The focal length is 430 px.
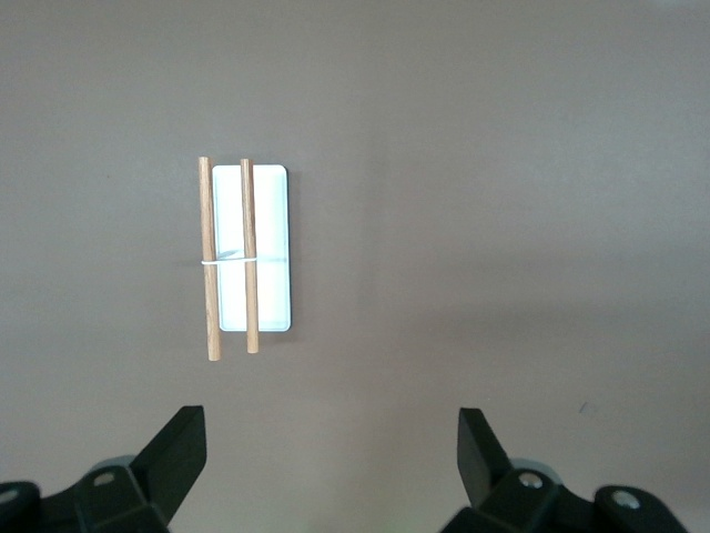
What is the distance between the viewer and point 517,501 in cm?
10.0

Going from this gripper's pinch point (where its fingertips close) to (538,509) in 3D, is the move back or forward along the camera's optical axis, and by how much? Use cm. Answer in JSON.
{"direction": "back", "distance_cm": 6.7}

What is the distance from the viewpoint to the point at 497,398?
0.657 m

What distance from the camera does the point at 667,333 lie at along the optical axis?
640 mm

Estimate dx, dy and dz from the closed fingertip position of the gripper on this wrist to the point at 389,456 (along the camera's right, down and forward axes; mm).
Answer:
(60, 229, 508)

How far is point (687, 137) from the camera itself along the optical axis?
0.603 meters

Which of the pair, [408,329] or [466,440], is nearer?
[466,440]

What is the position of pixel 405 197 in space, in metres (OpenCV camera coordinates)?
(0.067, -0.106, 0.618)

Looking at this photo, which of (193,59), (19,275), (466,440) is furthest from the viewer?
(19,275)

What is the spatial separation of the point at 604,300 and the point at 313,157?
47.6 centimetres

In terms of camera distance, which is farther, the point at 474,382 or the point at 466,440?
the point at 474,382

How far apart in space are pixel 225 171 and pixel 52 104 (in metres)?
0.264

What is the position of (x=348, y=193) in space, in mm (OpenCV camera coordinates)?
(-14, -111, 618)

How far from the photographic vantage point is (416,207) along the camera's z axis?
24.40 inches

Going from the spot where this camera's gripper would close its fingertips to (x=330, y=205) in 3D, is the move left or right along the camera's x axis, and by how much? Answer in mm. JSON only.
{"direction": "left", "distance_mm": 31}

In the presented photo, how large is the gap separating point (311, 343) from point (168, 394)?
0.784 ft

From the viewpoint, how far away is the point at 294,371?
65.5cm

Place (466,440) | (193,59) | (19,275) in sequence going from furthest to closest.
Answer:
(19,275)
(193,59)
(466,440)

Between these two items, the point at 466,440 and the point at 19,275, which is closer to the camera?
the point at 466,440

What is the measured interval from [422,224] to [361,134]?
0.506 ft

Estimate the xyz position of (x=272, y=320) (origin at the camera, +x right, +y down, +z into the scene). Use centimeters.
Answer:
(-12.7, 7.2, 63.5)

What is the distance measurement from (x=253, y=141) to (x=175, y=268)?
0.218 metres

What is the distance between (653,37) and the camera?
1.922 feet

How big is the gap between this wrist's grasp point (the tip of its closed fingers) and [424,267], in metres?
0.484

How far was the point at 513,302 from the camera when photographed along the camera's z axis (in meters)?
0.637

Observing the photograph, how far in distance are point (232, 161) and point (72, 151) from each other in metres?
0.233

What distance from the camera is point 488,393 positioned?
656 mm
